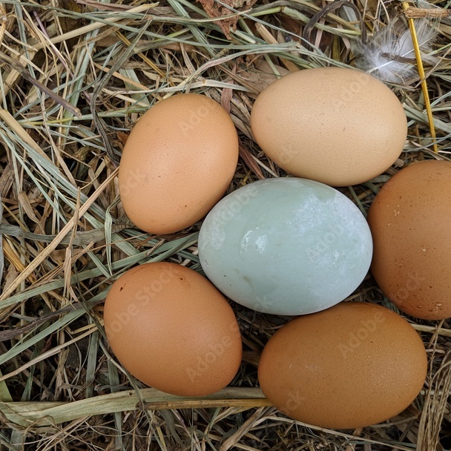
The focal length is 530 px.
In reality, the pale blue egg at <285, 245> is 4.4 centimeters wide.
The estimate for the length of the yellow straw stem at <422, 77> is 5.8 centimeters.
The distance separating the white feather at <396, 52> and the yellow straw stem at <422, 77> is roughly 1.4 centimeters.
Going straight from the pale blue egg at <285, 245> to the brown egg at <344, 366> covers 4.5 centimeters.
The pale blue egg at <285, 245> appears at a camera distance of 16.8 centimeters.
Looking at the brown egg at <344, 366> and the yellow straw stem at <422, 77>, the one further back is the yellow straw stem.
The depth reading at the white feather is 20.6 centimeters.
